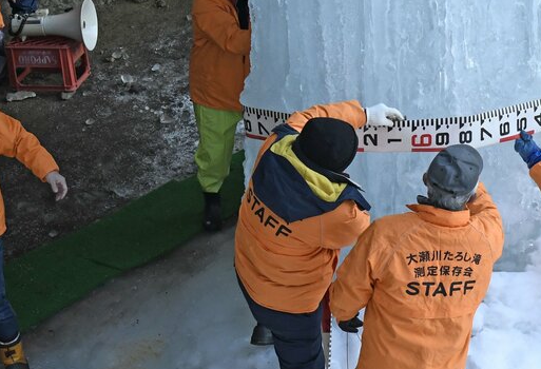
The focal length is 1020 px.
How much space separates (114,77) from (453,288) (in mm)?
4498

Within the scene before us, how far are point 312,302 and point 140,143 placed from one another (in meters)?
3.12

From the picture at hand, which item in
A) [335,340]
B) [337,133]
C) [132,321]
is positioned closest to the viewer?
[337,133]

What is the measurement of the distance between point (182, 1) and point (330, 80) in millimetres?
4672

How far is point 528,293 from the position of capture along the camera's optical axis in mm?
3998

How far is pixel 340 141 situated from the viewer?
3222mm

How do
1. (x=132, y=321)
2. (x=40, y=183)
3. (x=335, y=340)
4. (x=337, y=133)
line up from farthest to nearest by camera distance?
(x=40, y=183) > (x=132, y=321) > (x=335, y=340) > (x=337, y=133)

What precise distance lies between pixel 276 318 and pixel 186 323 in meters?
1.13

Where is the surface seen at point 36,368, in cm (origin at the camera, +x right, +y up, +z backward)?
(-101, -79, -452)

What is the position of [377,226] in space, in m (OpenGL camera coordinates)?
(0.34, -0.13, -3.30)

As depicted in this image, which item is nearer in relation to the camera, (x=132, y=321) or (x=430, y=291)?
(x=430, y=291)

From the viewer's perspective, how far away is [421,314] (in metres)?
3.27

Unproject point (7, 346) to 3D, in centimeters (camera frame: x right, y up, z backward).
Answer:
(-109, -67, -432)

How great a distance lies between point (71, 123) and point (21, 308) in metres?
2.02

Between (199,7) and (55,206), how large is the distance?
168cm

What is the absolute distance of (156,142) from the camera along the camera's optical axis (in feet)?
21.3

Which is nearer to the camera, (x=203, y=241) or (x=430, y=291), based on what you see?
(x=430, y=291)

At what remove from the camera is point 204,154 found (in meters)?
5.21

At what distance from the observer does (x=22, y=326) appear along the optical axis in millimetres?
4792

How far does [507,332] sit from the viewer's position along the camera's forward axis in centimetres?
389

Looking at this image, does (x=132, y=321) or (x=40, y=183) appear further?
(x=40, y=183)

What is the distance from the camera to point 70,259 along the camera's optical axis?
17.4 ft

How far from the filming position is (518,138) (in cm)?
385
